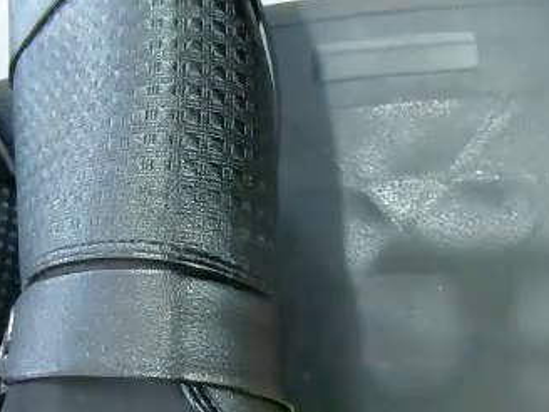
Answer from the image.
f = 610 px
Input: From where this photo was taken, how far away is pixel x=481, y=211? I need it in millimetres. Leave out the unit.
Output: 210
Input: For pixel x=422, y=397 and pixel x=176, y=352, whose distance to the camera is larger?
Output: pixel x=422, y=397
Input: distance camera pixel x=333, y=29
I need it in millimetres. Leave out the unit.
Output: 228
Input: Estimate how far pixel x=342, y=344 lies from pixel x=481, y=211 in the physical scene. I need it in millimetres. Leave out the unit.
Output: 71
